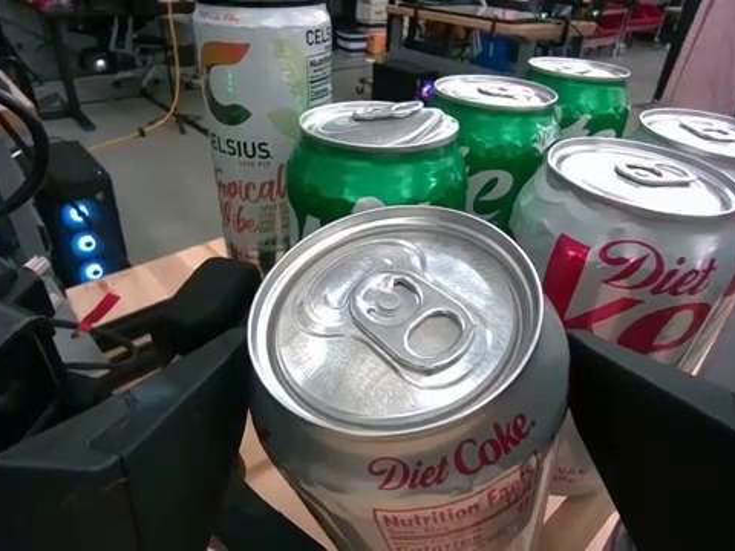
I need to know whether the silver Diet Coke can at column 406, row 381 is less than 0.5 inches from the hand's fingertips. (yes/no)
No

